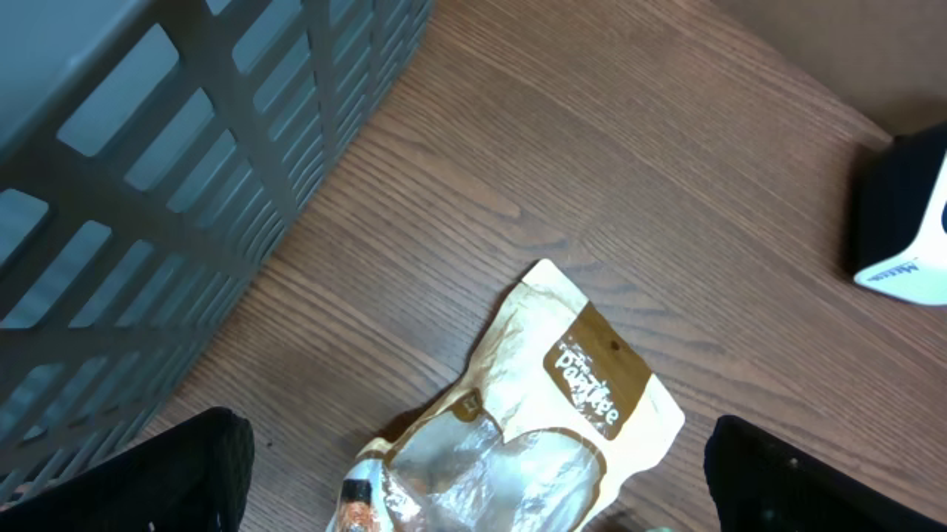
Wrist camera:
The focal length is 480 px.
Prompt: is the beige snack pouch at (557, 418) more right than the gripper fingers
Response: yes

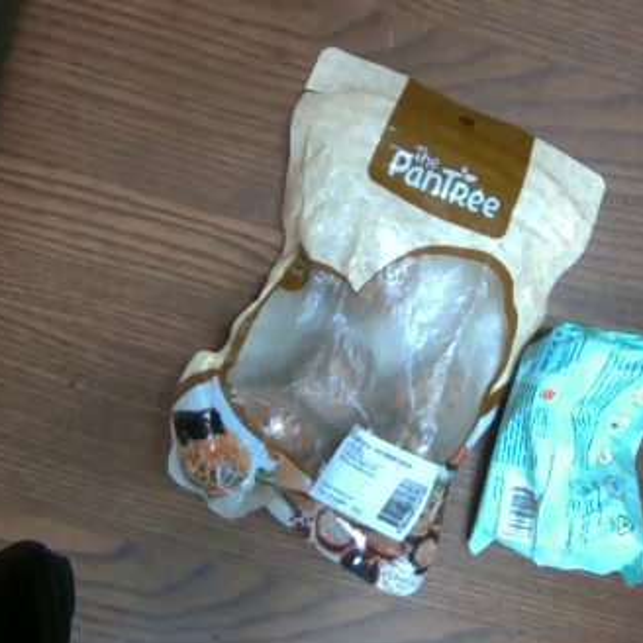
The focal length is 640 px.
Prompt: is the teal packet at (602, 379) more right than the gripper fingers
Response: yes

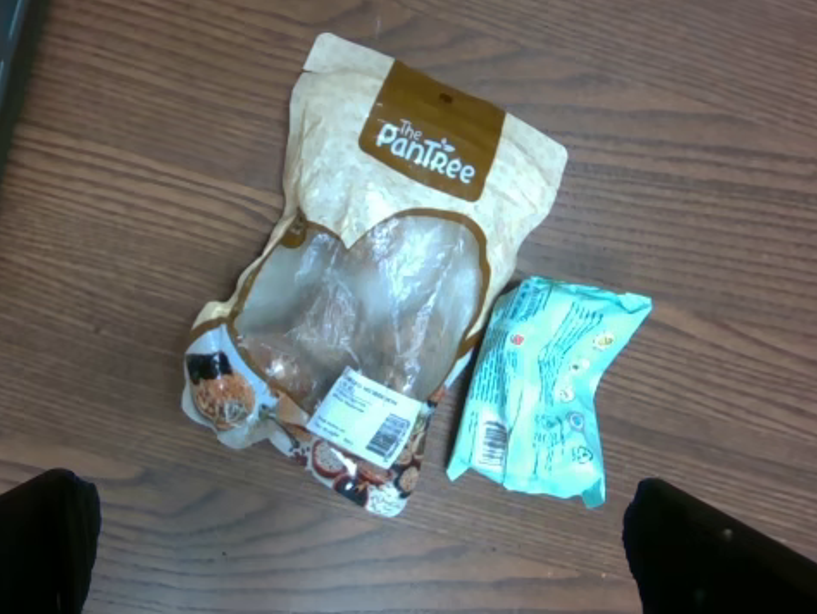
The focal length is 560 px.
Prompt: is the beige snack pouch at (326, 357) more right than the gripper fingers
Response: no

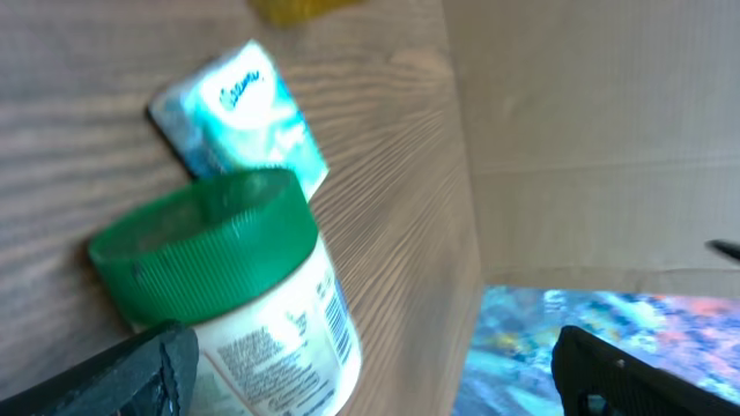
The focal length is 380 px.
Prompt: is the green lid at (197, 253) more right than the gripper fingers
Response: no

